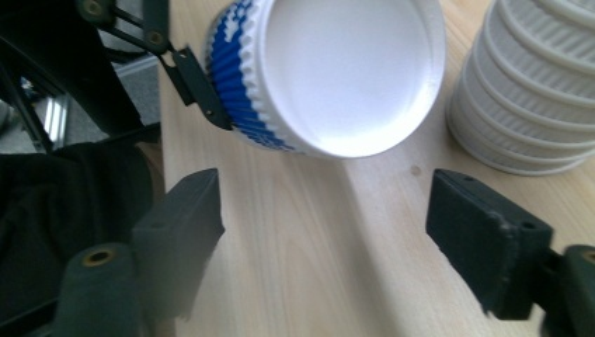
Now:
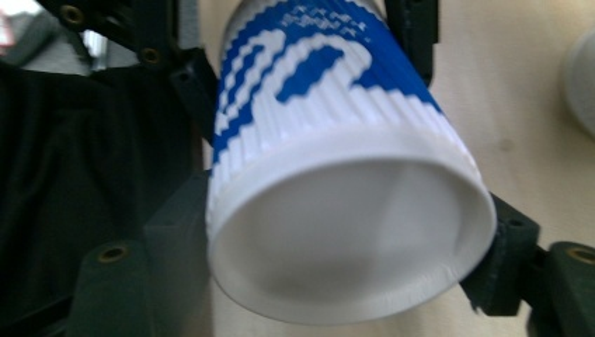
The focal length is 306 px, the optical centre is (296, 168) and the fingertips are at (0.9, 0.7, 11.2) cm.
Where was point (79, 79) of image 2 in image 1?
[40, 157]
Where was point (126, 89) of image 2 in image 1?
[89, 161]
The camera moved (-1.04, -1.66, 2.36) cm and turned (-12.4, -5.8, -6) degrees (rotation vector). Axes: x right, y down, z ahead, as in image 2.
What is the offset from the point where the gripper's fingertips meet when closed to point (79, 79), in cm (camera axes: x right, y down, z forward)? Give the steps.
Match in image 1: (40, 157)
Lens distortion: small, but the shift is too small to rely on once the turn is undone
Depth by eye ≈ 26.1 cm
Right of the camera ≈ -18.8 cm
Down from the camera ≈ -7.7 cm
From the fingertips = (right, down, depth) - fingertips = (-18.8, -7.7, 26.1) - (0.9, 0.7, 11.2) = (-19.7, -8.4, 14.9) cm
Would closing now pinch that exact spot? no
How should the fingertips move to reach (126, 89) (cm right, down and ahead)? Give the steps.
Match in image 1: (89, 161)
Lens distortion: small, but the shift is too small to rely on once the turn is undone
Depth by eye ≈ 25.4 cm
Right of the camera = (x - centre x) * depth / focal length = (126 - 296) * 25.4 / 306 = -14.1 cm
Down from the camera = (y - centre y) * depth / focal length = (89 - 168) * 25.4 / 306 = -6.6 cm
From the fingertips = (right, down, depth) - fingertips = (-14.1, -6.6, 25.4) - (0.9, 0.7, 11.2) = (-15.0, -7.3, 14.2) cm
Would closing now pinch that exact spot? no
